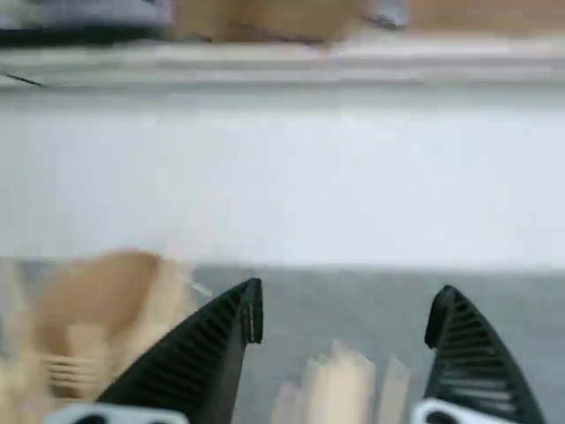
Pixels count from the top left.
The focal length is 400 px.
For this image, is pixel (107,121) less than 30 centimetres away from the camera? (yes/no)
No.
For this image, is pixel (173,133) less than 30 centimetres away from the camera? (yes/no)
No.
For this image, is pixel (341,394) less than 60 centimetres away from the camera? (yes/no)
Yes.
For this image, is pixel (153,17) less than 70 centimetres away from the camera? (yes/no)
Yes.
For this image, is pixel (125,275) less than 60 centimetres away from the camera? (yes/no)
Yes.
For this image, is pixel (130,201) less than 80 centimetres away from the camera? (yes/no)
Yes.
If I'm looking through this camera, how far away is pixel (127,383)?
~8.1 centimetres.
